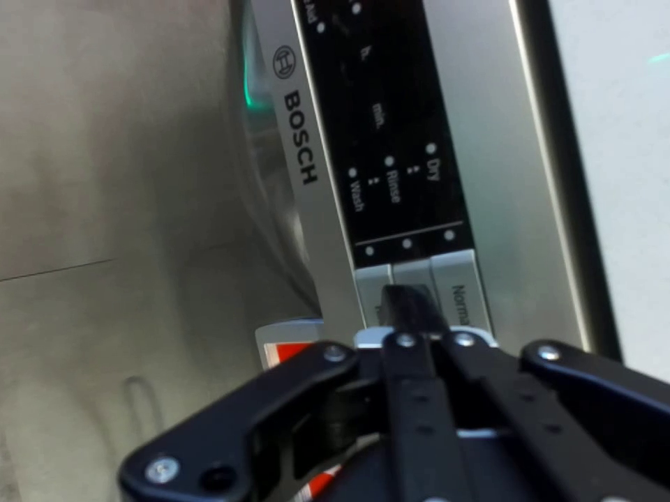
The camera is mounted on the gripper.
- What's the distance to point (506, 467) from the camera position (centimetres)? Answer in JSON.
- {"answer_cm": 8.9}
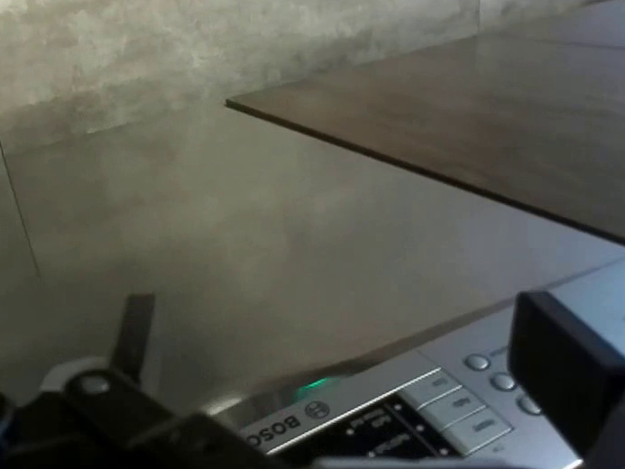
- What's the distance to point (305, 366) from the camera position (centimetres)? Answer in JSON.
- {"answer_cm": 38.8}
